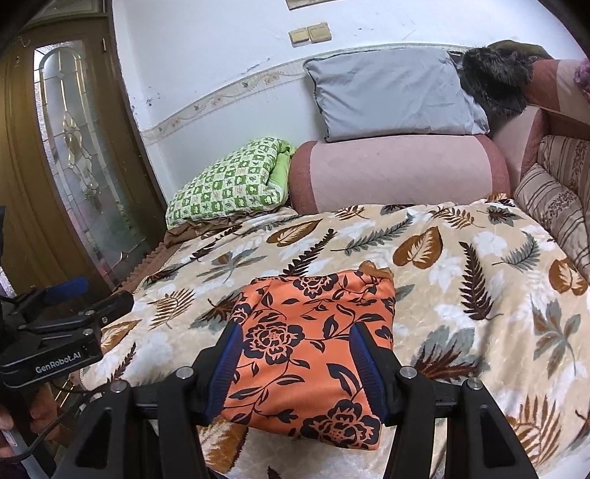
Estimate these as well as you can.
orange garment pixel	(313, 338)
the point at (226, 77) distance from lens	92.3 centimetres.
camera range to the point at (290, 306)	34.8 centimetres.
